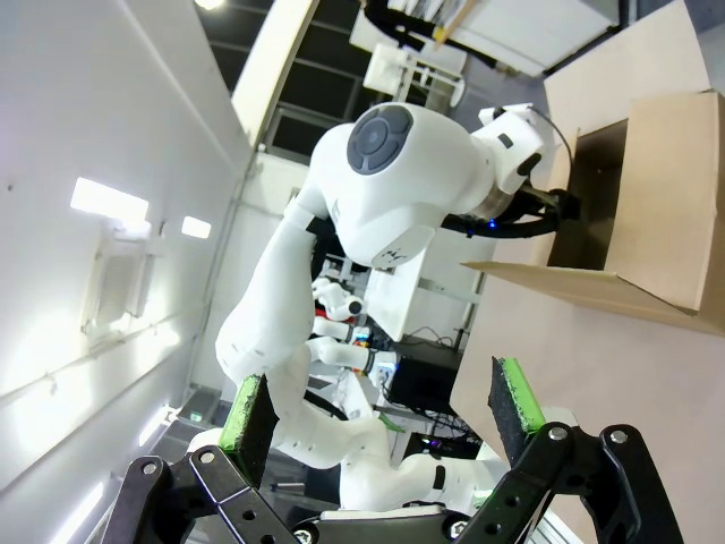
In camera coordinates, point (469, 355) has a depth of 97.9 centimeters.
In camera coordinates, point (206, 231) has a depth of 426.9 centimeters.
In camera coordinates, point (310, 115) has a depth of 531.0 centimeters.
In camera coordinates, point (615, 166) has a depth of 59.8 centimeters.
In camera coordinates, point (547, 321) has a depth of 71.4 centimeters.
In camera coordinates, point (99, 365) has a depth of 242.5 centimeters.
